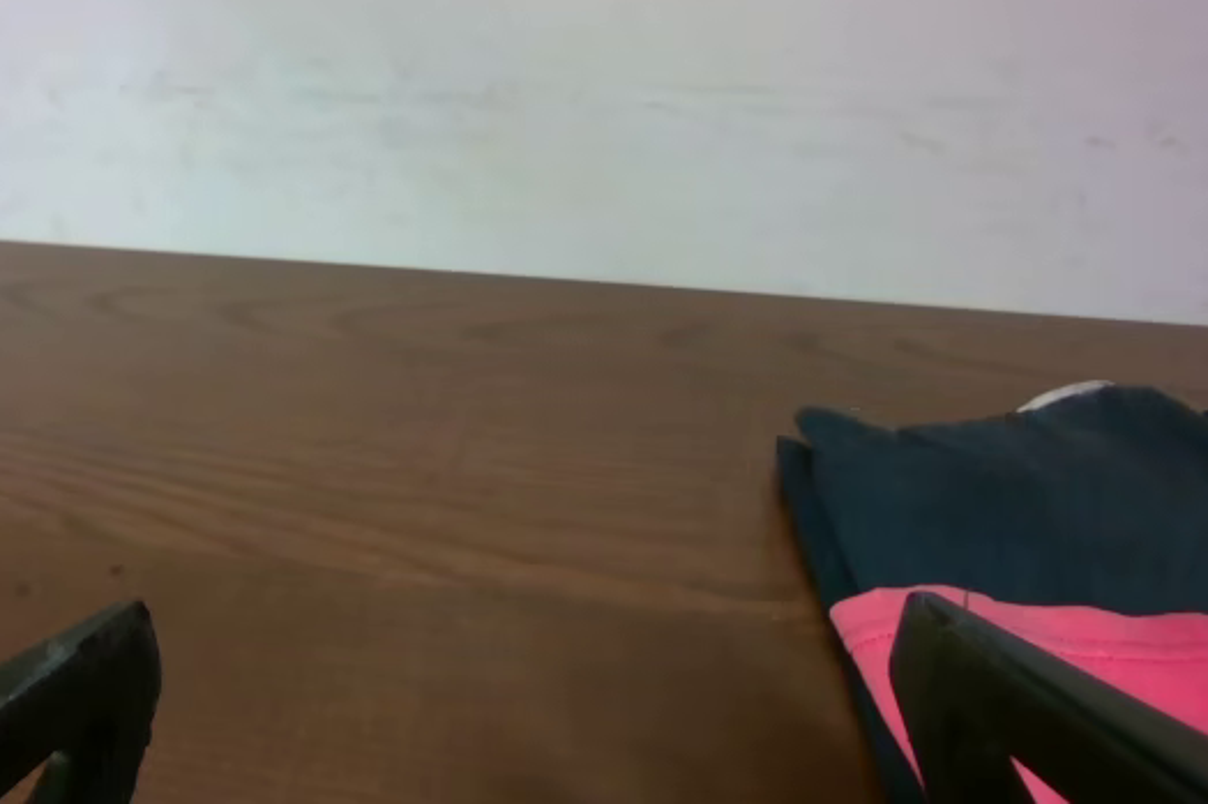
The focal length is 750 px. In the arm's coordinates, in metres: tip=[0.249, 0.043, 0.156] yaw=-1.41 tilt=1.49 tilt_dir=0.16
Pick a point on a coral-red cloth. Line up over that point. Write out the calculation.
Coral-red cloth: at (1179, 657)
Spot straight below the gripper: below the image
Error right in the image ≈ 0.229 m
Error up in the image ≈ 0.118 m
Image right, in the arm's axes = (cos(yaw), sin(yaw)) = (cos(-1.41), sin(-1.41)) = (0.160, -0.987)
Image up, in the arm's axes = (-sin(yaw), cos(yaw)) = (0.987, 0.160)
Move = error right × image right + error up × image up = 0.229 × (0.160, -0.987) + 0.118 × (0.987, 0.160) = (0.153, -0.207) m
Goal = tip + move = (0.249, 0.043) + (0.153, -0.207) = (0.402, -0.164) m
Length of the move = √(0.153² + (-0.207)²) = 0.257 m
Lined up to begin with (within 0.02 m)? 0.257 ≥ 0.02, so no
